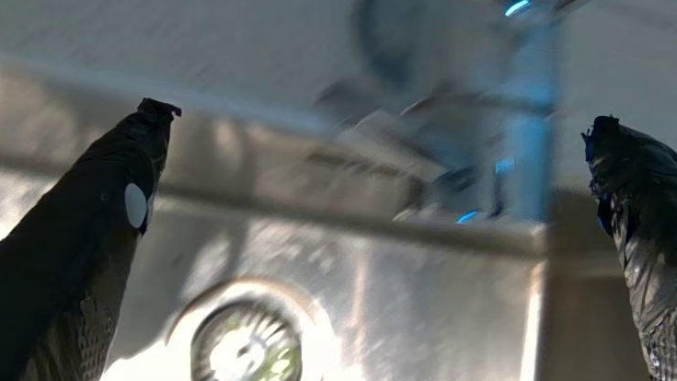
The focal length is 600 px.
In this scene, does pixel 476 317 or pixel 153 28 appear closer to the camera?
pixel 153 28

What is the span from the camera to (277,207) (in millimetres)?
395

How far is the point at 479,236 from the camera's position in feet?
1.508

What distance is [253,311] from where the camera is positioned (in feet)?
1.344

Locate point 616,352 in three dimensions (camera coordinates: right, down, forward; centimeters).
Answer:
(19.0, 11.1, 41.7)

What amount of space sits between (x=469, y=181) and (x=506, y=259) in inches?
13.23

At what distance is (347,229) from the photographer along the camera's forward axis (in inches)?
16.84

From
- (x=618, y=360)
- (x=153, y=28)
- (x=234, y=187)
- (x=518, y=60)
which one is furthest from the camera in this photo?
(x=618, y=360)

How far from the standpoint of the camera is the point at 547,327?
0.475 meters

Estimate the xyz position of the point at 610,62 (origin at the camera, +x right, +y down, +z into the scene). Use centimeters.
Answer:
(11.8, -5.6, 26.4)

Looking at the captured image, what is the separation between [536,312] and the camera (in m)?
0.477

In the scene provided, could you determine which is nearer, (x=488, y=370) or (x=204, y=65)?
(x=204, y=65)

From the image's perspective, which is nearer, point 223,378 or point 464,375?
point 223,378

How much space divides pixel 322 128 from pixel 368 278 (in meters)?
0.235

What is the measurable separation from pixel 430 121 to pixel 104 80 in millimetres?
109

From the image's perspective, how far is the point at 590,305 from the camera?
44.2cm

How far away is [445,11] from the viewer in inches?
6.54

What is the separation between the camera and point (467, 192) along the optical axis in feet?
0.499

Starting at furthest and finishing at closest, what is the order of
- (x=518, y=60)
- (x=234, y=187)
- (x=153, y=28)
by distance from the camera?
(x=234, y=187) > (x=153, y=28) > (x=518, y=60)

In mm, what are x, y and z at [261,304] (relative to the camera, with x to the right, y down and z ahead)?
(-53, 78, 412)

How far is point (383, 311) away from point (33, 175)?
0.253 m

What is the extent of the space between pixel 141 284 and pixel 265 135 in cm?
20.2

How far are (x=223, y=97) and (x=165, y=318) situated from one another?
0.230m
